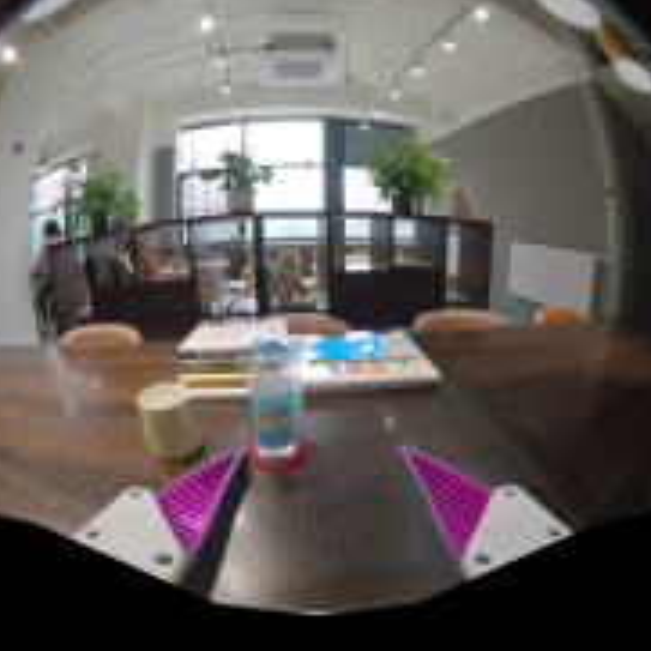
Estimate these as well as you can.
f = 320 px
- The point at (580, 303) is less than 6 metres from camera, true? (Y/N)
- Y
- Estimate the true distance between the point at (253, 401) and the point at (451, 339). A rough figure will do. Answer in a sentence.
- I'd say 0.7 metres.
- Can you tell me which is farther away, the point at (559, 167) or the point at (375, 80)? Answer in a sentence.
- That's the point at (375, 80).
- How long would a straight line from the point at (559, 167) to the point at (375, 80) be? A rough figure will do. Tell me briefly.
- Looks like 3.8 metres.
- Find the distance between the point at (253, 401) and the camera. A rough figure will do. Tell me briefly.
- Around 0.4 metres.
